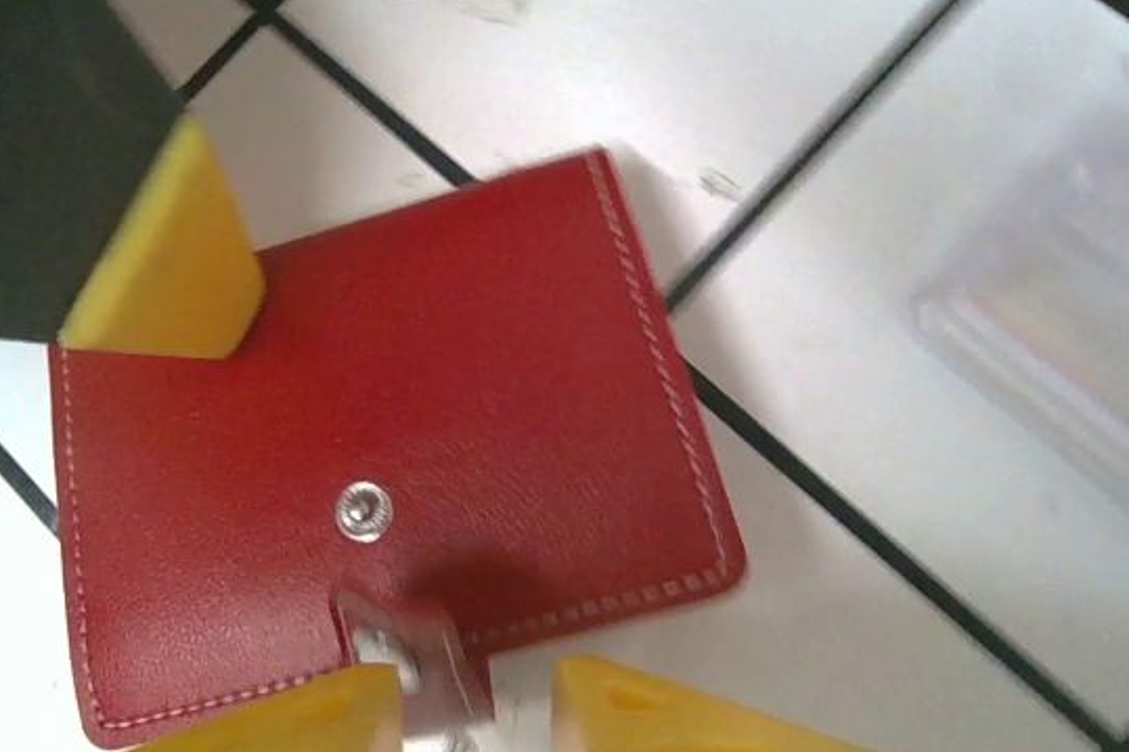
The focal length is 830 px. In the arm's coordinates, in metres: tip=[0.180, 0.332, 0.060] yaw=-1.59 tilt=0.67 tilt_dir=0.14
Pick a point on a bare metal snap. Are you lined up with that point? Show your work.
Bare metal snap: at (365, 510)
Spot straight below the gripper: (498, 674)
Error right in the picture ≈ -0.020 m
Error up in the picture ≈ 0.024 m
Picture right, in the arm's axes = (cos(yaw), sin(yaw)) = (cos(-1.59), sin(-1.59)) = (-0.019, -1.000)
Picture up, in the arm's axes = (-sin(yaw), cos(yaw)) = (1.000, -0.019)
Move = error right × picture right + error up × picture up = -0.020 × (-0.019, -1.000) + 0.024 × (1.000, -0.019) = (0.024, 0.020) m
New position = tip + move = (0.180, 0.332) + (0.024, 0.020) = (0.204, 0.352) m
Distance to move = √(0.024² + 0.020²) = 0.031 m
Lined up (within 0.02 m)? 0.031 ≥ 0.02, so no
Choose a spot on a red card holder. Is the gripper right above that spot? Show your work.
Red card holder: at (480, 371)
Spot straight below the gripper: (498, 674)
Error right in the picture ≈ -0.003 m
Error up in the picture ≈ 0.045 m
Picture right, in the arm's axes = (cos(yaw), sin(yaw)) = (cos(-1.59), sin(-1.59)) = (-0.019, -1.000)
Picture up, in the arm's axes = (-sin(yaw), cos(yaw)) = (1.000, -0.019)
Move = error right × picture right + error up × picture up = -0.003 × (-0.019, -1.000) + 0.045 × (1.000, -0.019) = (0.045, 0.002) m
New position = tip + move = (0.180, 0.332) + (0.045, 0.002) = (0.225, 0.334) m
Distance to move = √(0.045² + 0.002²) = 0.045 m
Lined up (within 0.02 m)? 0.045 ≥ 0.02, so no
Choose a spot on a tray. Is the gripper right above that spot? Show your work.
Tray: at (1046, 308)
Spot straight below the gripper: (498, 674)
Error right in the picture ≈ 0.091 m
Error up in the picture ≈ 0.056 m
Picture right, in the arm's axes = (cos(yaw), sin(yaw)) = (cos(-1.59), sin(-1.59)) = (-0.019, -1.000)
Picture up, in the arm's axes = (-sin(yaw), cos(yaw)) = (1.000, -0.019)
Move = error right × picture right + error up × picture up = 0.091 × (-0.019, -1.000) + 0.056 × (1.000, -0.019) = (0.054, -0.092) m
New position = tip + move = (0.180, 0.332) + (0.054, -0.092) = (0.234, 0.240) m
Distance to move = √(0.054² + (-0.092)²) = 0.107 m
Lined up (within 0.02 m)? 0.107 ≥ 0.02, so no
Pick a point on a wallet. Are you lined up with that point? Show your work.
Wallet: at (396, 392)
Spot straight below the gripper: (498, 674)
Error right in the picture ≈ -0.016 m
Error up in the picture ≈ 0.043 m
Picture right, in the arm's axes = (cos(yaw), sin(yaw)) = (cos(-1.59), sin(-1.59)) = (-0.019, -1.000)
Picture up, in the arm's axes = (-sin(yaw), cos(yaw)) = (1.000, -0.019)
Move = error right × picture right + error up × picture up = -0.016 × (-0.019, -1.000) + 0.043 × (1.000, -0.019) = (0.043, 0.015) m
New position = tip + move = (0.180, 0.332) + (0.043, 0.015) = (0.223, 0.347) m
Distance to move = √(0.043² + 0.015²) = 0.046 m
Lined up (within 0.02 m)? 0.046 ≥ 0.02, so no
